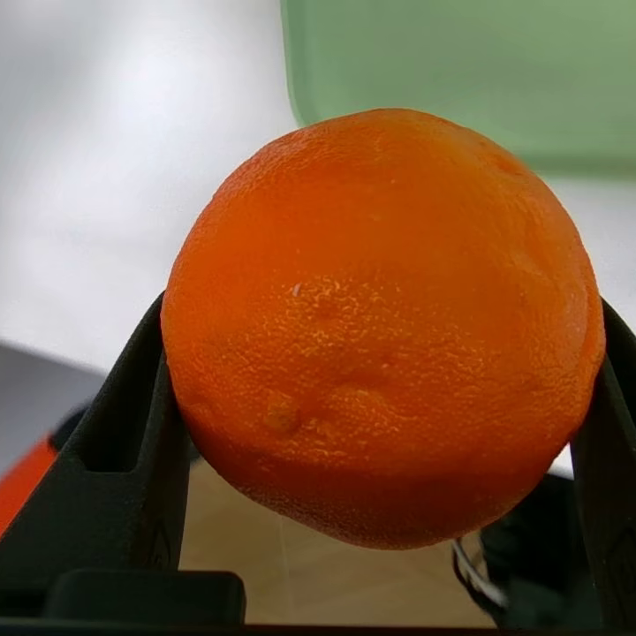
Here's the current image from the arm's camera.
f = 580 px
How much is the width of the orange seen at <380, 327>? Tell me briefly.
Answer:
Width-wise, the orange seen at <380, 327> comes in at 6.1cm.
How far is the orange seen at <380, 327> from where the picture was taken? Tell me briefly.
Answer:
In camera coordinates, the orange seen at <380, 327> has a depth of 6.9cm.
